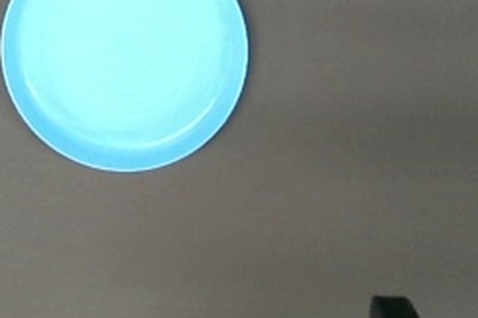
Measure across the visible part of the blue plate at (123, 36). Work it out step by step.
Physical span ≈ 18.7 cm
Edges: (0, 49), (246, 49)
Span in the image = 246 − 0 = 246 px
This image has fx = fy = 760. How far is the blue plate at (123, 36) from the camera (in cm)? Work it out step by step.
Distance from the camera = focal length × physical span ÷ span in the image = 760 × 18.7 ÷ 246 = 57.8 cm
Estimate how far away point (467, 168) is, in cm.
60.6
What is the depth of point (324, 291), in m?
0.623
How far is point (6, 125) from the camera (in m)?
0.599
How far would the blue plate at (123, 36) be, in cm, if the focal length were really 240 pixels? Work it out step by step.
Distance from the camera = focal length × physical span ÷ span in the image = 240 × 18.7 ÷ 246 = 18.2 cm
